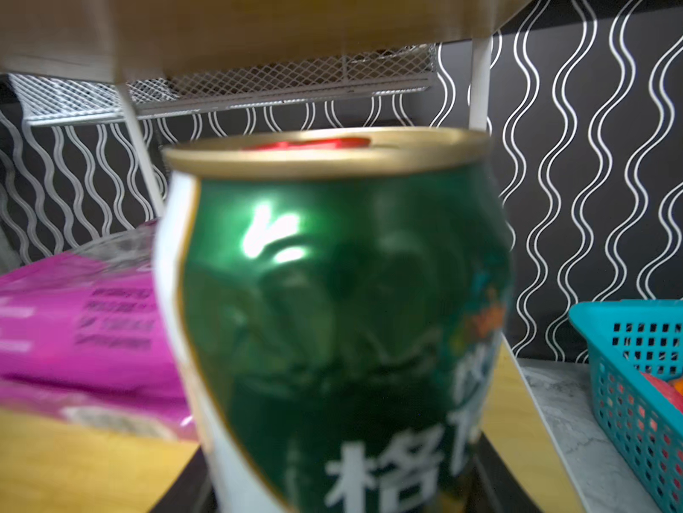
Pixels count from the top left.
Need depth of point x=646, y=480 from the camera.
Maybe 9.3 inches.

Need depth of point x=109, y=274 from the camera.
Maybe 4.9 inches.

Need depth of point x=404, y=106 from the camera.
Maybe 13.2 inches.

Need depth of point x=529, y=462 from the camera.
Maybe 4.4 inches.

